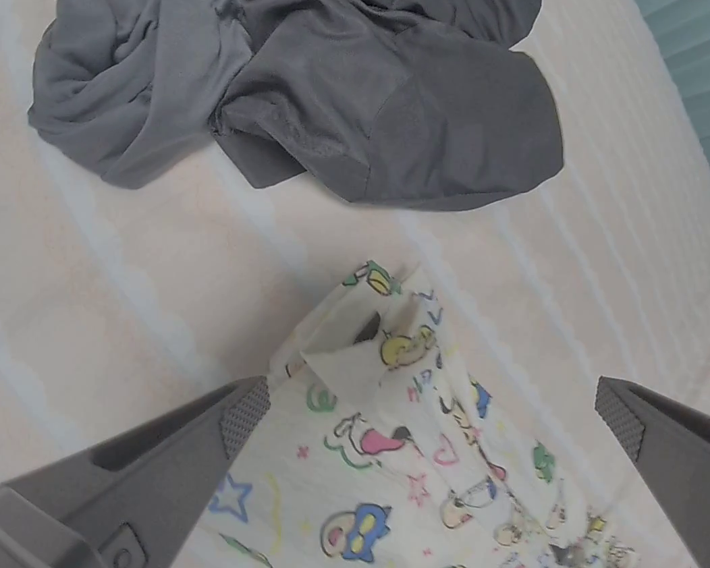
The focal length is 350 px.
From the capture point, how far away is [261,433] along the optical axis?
0.178 m

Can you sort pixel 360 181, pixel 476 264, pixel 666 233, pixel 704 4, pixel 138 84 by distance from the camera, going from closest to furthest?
1. pixel 138 84
2. pixel 360 181
3. pixel 476 264
4. pixel 666 233
5. pixel 704 4

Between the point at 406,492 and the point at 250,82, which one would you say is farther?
the point at 406,492

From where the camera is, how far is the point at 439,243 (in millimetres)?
247

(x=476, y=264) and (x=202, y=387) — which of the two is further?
(x=476, y=264)

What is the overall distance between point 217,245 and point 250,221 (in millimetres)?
22

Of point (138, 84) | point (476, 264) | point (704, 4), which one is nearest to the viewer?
point (138, 84)

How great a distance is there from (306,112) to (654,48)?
43.13 inches

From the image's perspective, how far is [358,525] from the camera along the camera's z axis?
7.59 inches

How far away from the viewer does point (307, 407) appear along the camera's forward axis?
7.60 inches

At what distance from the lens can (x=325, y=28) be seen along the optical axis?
0.440 ft

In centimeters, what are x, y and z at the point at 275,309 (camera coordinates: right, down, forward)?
(-4.5, 1.5, 20.3)

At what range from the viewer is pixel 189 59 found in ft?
0.430

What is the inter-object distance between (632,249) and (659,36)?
3.804 feet

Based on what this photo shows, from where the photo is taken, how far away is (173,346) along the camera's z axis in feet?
0.591

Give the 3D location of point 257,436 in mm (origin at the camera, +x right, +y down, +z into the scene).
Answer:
(-51, 78, 177)

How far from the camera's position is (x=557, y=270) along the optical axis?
30.7 cm

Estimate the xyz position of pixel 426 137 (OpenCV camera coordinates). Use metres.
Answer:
(0.042, -0.089, 0.197)

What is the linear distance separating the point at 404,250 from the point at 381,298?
0.058 metres

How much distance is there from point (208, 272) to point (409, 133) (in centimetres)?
13.6

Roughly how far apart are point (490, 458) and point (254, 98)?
272mm

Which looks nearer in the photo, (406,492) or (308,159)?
(308,159)

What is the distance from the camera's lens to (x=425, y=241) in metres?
0.242
